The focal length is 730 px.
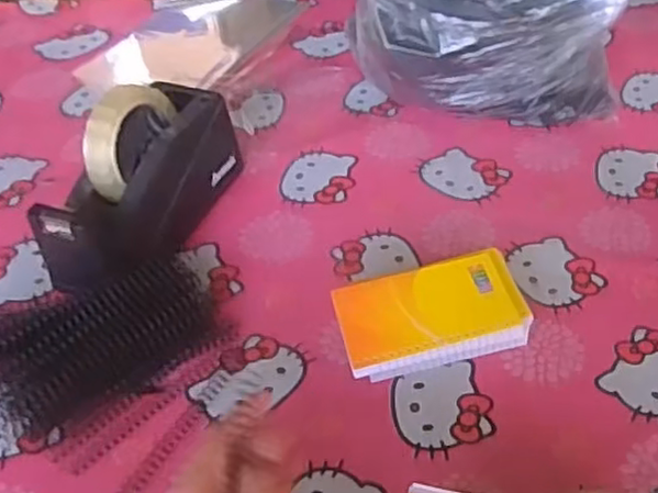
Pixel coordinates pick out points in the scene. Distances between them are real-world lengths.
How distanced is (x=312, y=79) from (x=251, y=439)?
0.575 m

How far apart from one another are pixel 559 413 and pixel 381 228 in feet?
0.839

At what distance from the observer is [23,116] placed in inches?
36.25

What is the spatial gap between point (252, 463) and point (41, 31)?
0.824m

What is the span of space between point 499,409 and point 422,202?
24.9cm

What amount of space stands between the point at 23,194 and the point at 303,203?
285 mm

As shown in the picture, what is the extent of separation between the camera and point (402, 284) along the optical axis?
0.578 m

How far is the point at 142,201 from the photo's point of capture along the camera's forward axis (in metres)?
0.669

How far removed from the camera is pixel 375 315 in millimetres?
559

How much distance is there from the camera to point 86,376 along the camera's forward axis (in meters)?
0.604

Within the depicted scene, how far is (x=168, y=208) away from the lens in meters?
0.679

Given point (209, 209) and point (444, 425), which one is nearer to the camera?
point (444, 425)

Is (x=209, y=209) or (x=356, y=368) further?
(x=209, y=209)

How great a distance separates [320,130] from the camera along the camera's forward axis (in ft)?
2.734

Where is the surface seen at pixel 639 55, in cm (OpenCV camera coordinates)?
(38.6, -23.7, 86.2)

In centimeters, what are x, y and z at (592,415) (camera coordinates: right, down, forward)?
(20.0, 12.9, 52.1)

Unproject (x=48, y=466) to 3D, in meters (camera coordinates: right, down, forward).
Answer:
(-0.195, 0.161, 0.576)

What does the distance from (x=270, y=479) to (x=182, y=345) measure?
0.234 metres

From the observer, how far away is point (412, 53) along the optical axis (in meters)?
0.738

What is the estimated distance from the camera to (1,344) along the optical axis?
23.11 inches
